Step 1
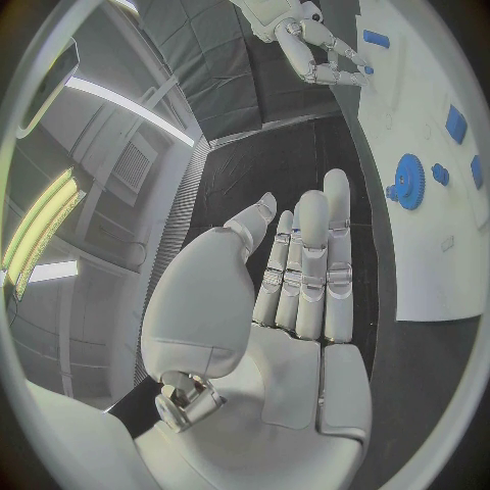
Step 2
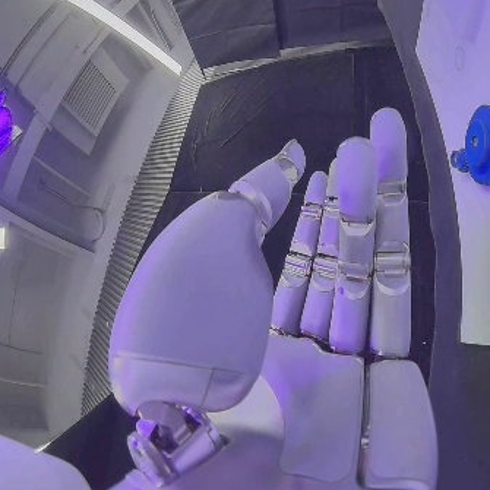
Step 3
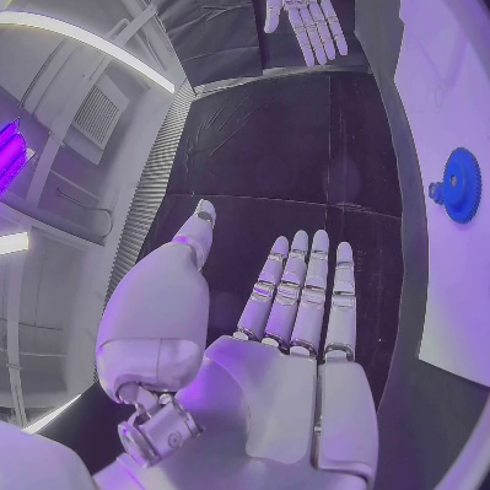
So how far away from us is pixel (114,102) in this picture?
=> 1200 mm
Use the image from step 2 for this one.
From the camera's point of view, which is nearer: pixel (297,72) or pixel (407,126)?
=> pixel (407,126)
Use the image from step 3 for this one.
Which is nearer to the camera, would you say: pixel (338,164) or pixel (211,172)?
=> pixel (338,164)
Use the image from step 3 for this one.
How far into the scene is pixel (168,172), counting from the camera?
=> 1064 mm
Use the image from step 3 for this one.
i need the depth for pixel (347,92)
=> 711 mm
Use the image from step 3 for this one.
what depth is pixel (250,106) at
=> 937 mm
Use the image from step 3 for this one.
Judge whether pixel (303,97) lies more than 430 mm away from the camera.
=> yes
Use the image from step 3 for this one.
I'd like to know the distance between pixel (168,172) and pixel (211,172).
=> 393 mm
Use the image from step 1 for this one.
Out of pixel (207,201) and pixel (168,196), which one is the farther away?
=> pixel (168,196)
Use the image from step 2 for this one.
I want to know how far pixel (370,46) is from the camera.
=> 758 mm
